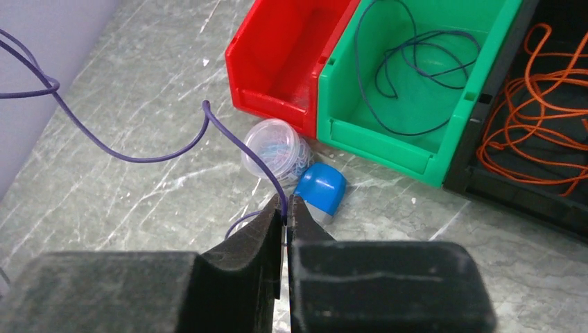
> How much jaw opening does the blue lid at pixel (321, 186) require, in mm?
Just about 45 mm.
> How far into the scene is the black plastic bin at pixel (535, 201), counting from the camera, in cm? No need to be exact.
Somewhere near 20 cm.
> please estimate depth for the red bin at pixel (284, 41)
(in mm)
Somewhere near 372 mm.
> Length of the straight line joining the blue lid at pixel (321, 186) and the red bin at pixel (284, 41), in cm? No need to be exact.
20 cm or so.
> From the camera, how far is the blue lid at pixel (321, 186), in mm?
Its depth is about 290 mm.
